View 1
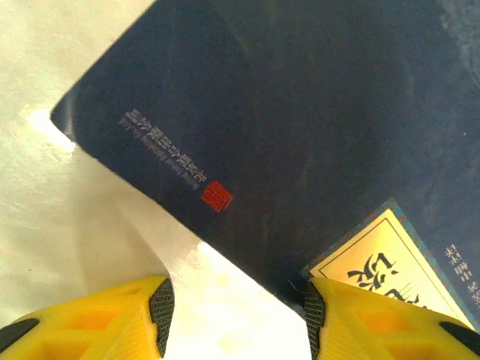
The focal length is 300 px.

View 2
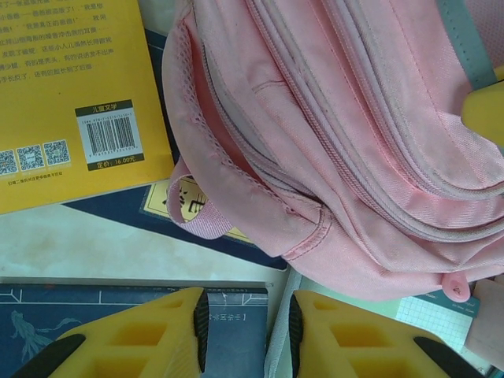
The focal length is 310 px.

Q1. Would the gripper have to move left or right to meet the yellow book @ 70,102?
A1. left

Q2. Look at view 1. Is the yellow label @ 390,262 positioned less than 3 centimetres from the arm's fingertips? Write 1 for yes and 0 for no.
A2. 0

